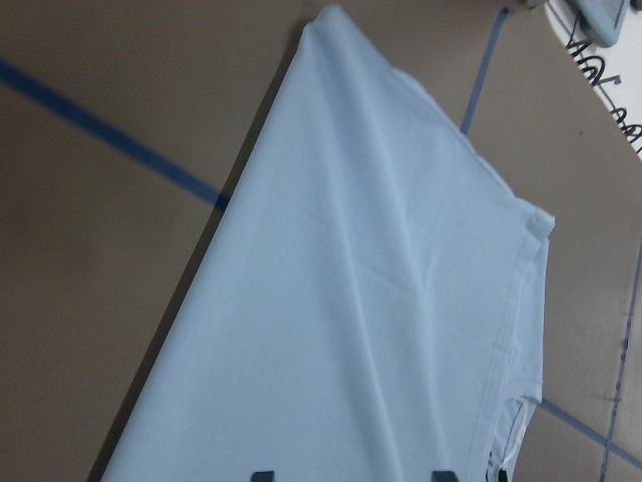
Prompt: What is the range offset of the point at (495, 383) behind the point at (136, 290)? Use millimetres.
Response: 180 mm

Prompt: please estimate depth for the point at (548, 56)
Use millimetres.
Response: 487 mm

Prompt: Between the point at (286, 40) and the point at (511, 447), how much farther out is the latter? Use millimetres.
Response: 142 mm

